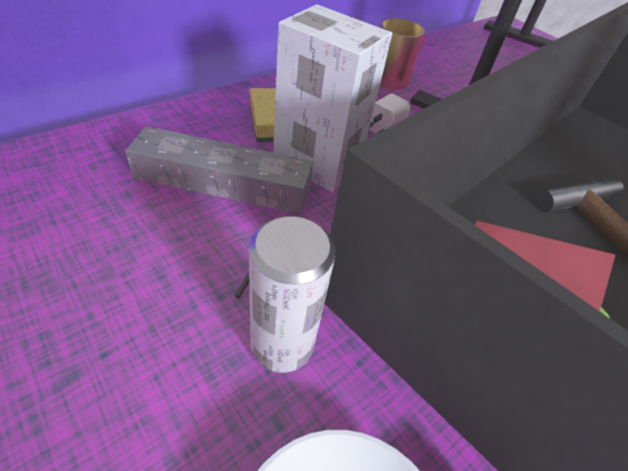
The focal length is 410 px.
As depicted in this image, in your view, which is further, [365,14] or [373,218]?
[365,14]

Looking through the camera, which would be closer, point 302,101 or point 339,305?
point 339,305

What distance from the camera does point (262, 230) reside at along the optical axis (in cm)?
25.6

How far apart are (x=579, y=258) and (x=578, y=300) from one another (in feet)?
0.538

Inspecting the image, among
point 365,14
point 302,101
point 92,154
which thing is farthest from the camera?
point 365,14

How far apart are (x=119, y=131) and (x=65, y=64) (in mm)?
124

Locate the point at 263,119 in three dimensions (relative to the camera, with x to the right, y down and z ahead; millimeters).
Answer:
(-63, -145, 517)

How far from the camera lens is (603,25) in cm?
47.4

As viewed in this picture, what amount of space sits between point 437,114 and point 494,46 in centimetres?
31.0

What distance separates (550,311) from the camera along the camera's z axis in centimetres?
20.6

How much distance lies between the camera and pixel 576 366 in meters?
0.210

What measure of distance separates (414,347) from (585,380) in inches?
4.62

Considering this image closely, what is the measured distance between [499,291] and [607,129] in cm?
58.3

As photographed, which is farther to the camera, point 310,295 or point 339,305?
point 339,305

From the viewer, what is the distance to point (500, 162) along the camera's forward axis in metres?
0.534

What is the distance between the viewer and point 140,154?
0.434 meters

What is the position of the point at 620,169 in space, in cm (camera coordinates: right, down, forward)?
(42.5, -9.2, 57.3)

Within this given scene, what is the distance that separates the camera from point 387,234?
27.0 centimetres

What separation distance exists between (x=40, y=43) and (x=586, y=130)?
2.508ft

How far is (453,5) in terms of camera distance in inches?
36.74

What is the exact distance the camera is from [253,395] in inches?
12.64

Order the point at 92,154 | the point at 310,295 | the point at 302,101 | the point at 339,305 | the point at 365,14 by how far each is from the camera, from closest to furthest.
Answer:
the point at 310,295 < the point at 339,305 < the point at 302,101 < the point at 92,154 < the point at 365,14

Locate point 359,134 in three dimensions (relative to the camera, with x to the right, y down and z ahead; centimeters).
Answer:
(5.1, -11.2, 46.2)
